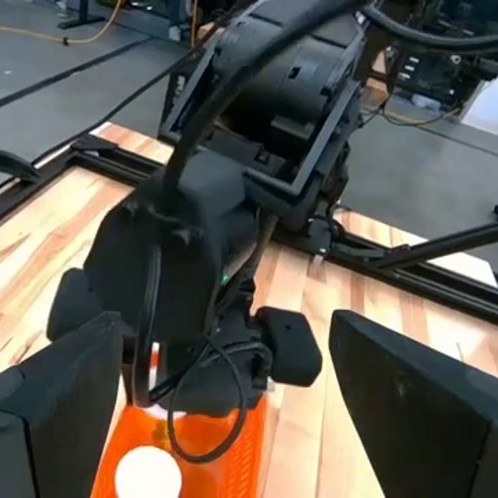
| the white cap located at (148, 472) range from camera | 0.304 m |
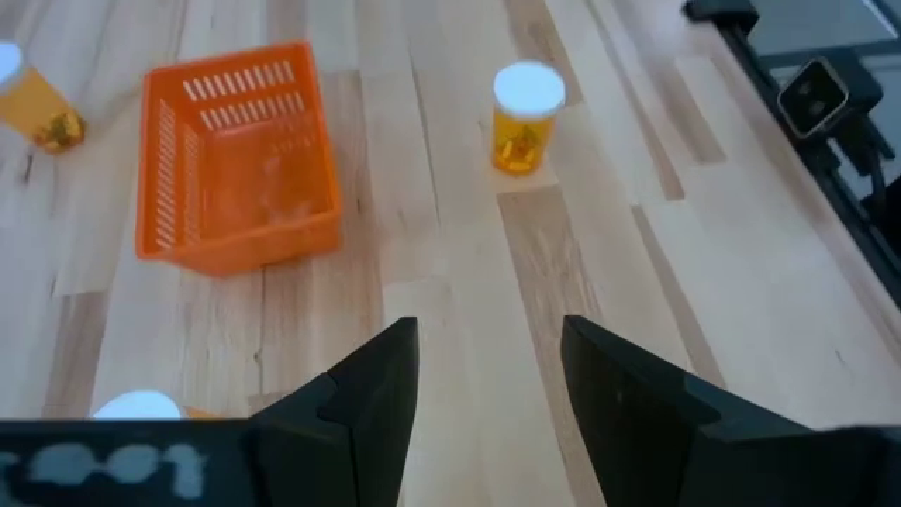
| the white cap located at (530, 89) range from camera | 0.282 m |
